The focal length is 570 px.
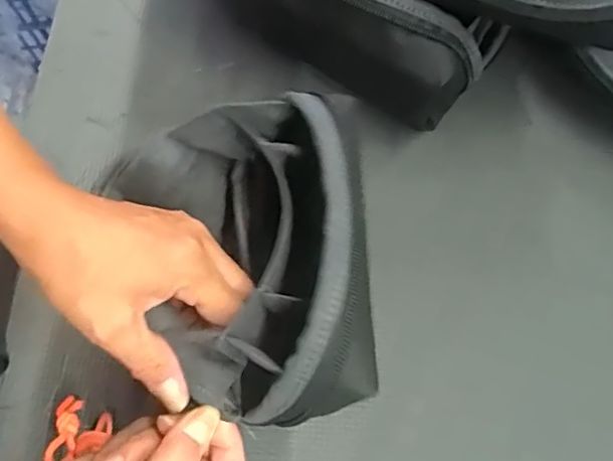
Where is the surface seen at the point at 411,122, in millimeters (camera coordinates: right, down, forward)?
(73, -75, 395)

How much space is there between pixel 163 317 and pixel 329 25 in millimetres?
198

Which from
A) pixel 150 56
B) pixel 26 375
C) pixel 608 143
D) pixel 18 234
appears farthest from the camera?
pixel 150 56

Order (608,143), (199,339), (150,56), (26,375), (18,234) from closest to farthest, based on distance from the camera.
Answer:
1. (18,234)
2. (199,339)
3. (26,375)
4. (608,143)
5. (150,56)

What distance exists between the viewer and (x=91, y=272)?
0.782 ft

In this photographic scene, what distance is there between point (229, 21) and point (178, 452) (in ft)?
1.120

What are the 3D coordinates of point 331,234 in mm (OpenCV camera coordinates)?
(10, 1, 237)

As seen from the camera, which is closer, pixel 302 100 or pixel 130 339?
pixel 130 339

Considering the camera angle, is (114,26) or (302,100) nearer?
(302,100)

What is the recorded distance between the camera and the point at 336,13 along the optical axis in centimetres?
33.3

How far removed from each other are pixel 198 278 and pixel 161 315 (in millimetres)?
33

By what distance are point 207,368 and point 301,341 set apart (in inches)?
2.43

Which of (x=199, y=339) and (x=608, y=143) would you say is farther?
(x=608, y=143)

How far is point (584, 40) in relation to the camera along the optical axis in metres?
0.322

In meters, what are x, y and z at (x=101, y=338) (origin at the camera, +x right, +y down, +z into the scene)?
(-0.086, 0.045, 0.241)

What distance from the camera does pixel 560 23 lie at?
11.79 inches

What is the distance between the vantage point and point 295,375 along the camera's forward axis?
0.761 ft

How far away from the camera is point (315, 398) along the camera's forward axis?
24.3 cm

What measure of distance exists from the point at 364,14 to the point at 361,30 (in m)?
0.011

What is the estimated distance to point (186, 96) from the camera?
0.441 m

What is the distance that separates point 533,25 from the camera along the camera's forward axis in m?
0.316

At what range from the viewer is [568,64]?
41.1 cm

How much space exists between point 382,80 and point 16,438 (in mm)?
317
